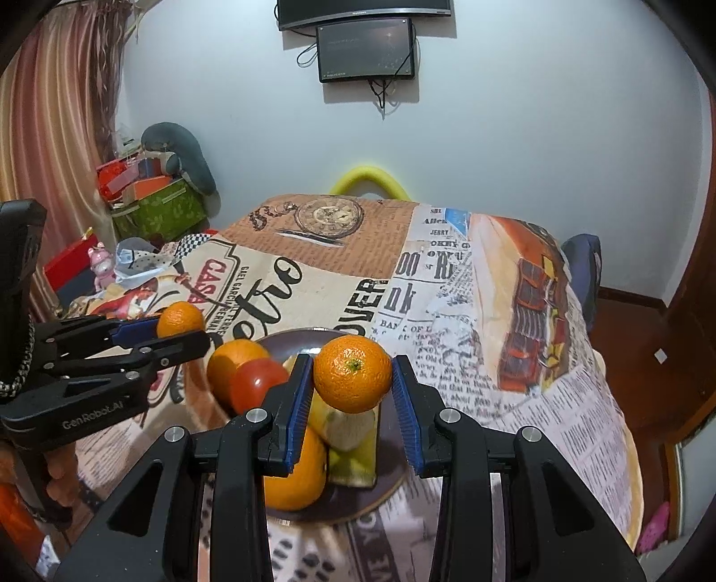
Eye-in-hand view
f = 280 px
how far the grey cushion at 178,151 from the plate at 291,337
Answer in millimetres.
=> About 1470 mm.
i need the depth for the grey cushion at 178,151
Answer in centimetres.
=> About 113.8 cm.
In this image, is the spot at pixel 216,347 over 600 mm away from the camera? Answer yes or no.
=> No.
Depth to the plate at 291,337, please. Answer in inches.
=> About 11.2 in.
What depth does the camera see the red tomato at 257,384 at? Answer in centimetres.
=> About 17.2 cm.
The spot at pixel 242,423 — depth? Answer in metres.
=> About 0.070 m.
